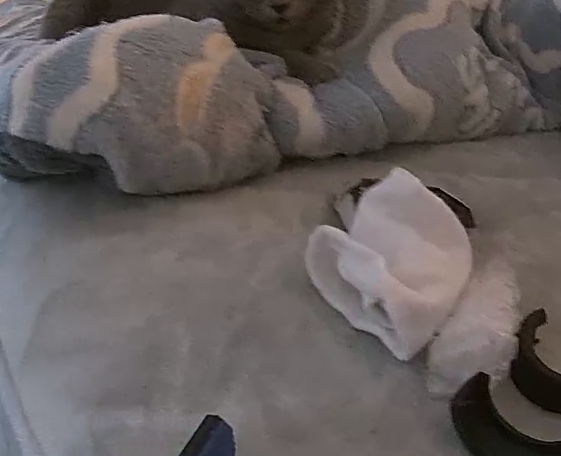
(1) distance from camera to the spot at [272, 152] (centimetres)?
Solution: 31.8
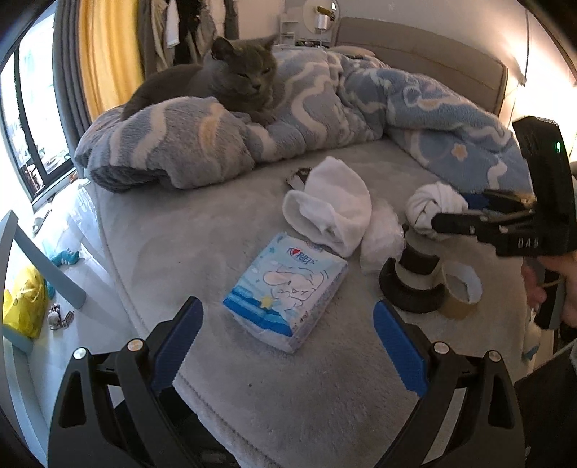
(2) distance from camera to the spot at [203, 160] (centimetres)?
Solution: 20.5
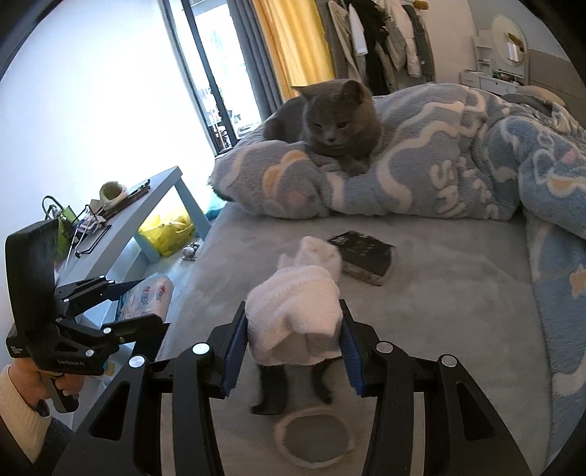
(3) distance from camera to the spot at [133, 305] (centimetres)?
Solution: 17.1
